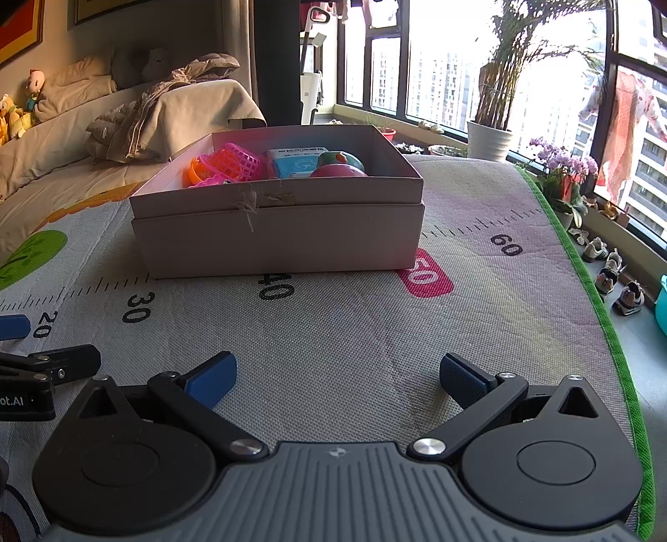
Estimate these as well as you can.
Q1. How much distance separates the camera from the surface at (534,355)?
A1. Around 0.15 m

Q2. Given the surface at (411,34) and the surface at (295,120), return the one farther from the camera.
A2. The surface at (411,34)

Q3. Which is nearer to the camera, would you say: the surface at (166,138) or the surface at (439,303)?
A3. The surface at (439,303)

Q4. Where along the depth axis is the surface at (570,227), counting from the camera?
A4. Around 1.31 m

